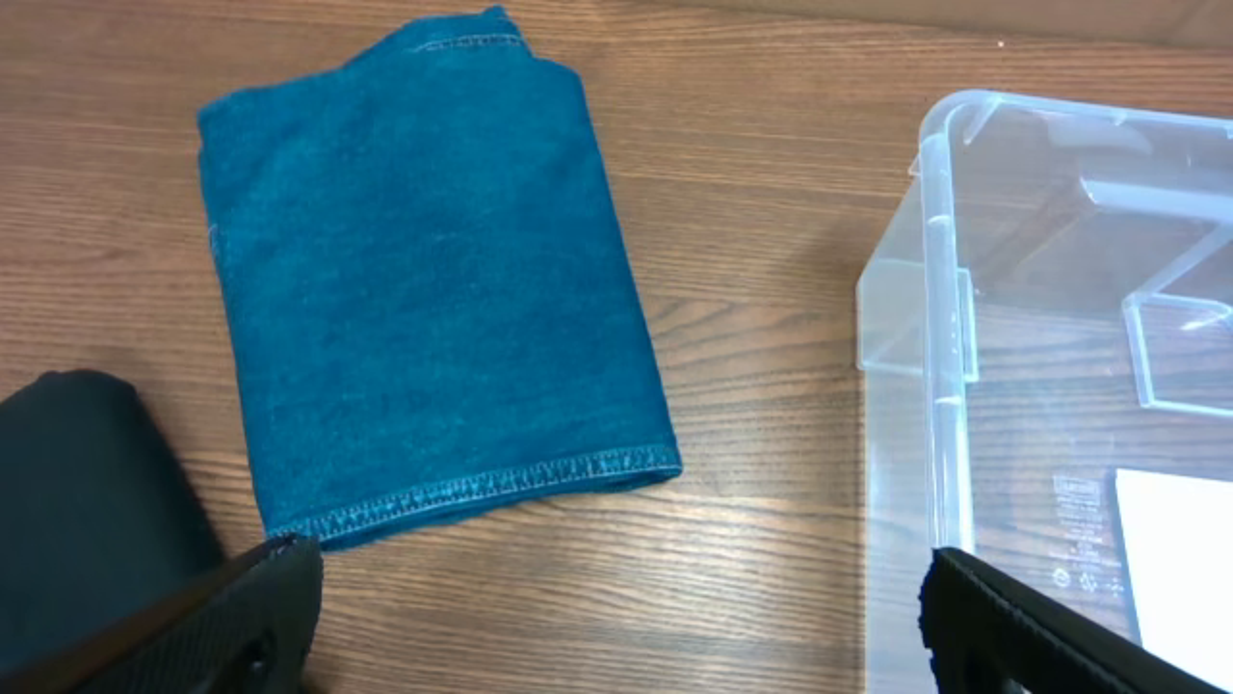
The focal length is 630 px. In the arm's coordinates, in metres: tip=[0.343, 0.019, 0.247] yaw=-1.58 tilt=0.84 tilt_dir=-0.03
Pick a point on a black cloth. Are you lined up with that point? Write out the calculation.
Black cloth: at (79, 511)
Spot straight below the gripper: (603, 595)
Error right in the image ≈ -0.260 m
Error up in the image ≈ 0.035 m
Image right, in the arm's axes = (cos(yaw), sin(yaw)) = (cos(-1.58), sin(-1.58)) = (-0.009, -1.000)
Image up, in the arm's axes = (-sin(yaw), cos(yaw)) = (1.000, -0.009)
Move = error right * image right + error up * image up = -0.260 * (-0.009, -1.000) + 0.035 * (1.000, -0.009) = (0.037, 0.260) m
Goal = tip + move = (0.343, 0.019) + (0.037, 0.260) = (0.380, 0.279) m
Distance to move = sqrt(0.037^2 + 0.260^2) = 0.263 m
Lined up (within 0.02 m)? 0.263 >= 0.02, so no
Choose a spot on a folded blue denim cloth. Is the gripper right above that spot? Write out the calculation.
Folded blue denim cloth: at (434, 290)
Spot straight below the gripper: (603, 595)
Error right in the image ≈ -0.092 m
Error up in the image ≈ 0.150 m
Image right, in the arm's axes = (cos(yaw), sin(yaw)) = (cos(-1.58), sin(-1.58)) = (-0.009, -1.000)
Image up, in the arm's axes = (-sin(yaw), cos(yaw)) = (1.000, -0.009)
Move = error right * image right + error up * image up = -0.092 * (-0.009, -1.000) + 0.150 * (1.000, -0.009) = (0.151, 0.091) m
Goal = tip + move = (0.343, 0.019) + (0.151, 0.091) = (0.494, 0.110) m
Distance to move = sqrt(0.151^2 + 0.091^2) = 0.176 m
Lined up (within 0.02 m)? 0.176 >= 0.02, so no
